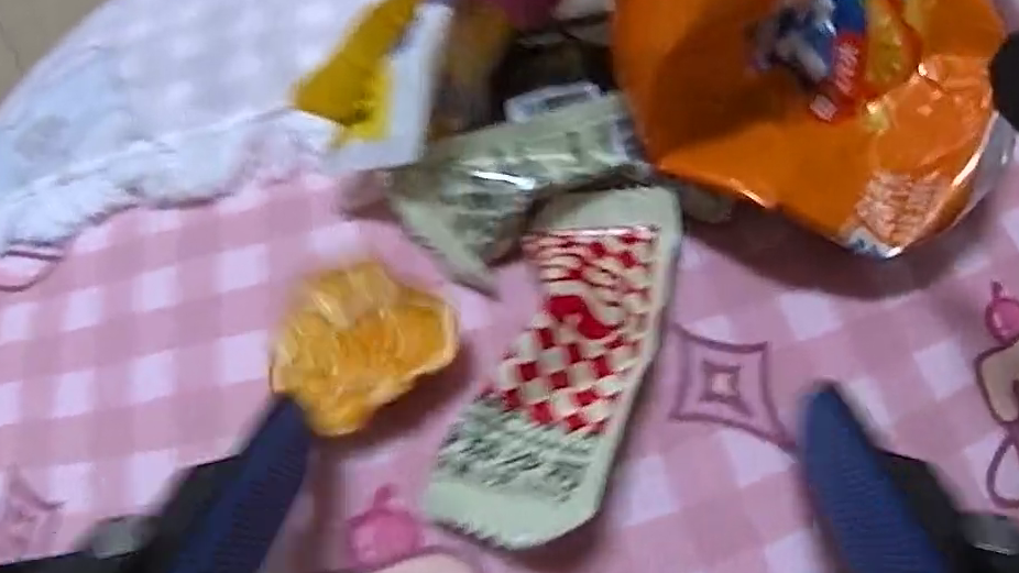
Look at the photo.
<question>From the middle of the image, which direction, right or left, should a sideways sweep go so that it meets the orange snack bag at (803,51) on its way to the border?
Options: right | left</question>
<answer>right</answer>
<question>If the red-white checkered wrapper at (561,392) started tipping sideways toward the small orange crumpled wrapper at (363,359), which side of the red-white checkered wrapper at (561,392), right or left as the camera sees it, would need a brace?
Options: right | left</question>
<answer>left</answer>
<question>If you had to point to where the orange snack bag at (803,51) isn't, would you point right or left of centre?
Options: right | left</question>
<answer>left</answer>
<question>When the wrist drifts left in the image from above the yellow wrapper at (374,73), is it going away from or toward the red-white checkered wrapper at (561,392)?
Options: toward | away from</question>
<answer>away from</answer>
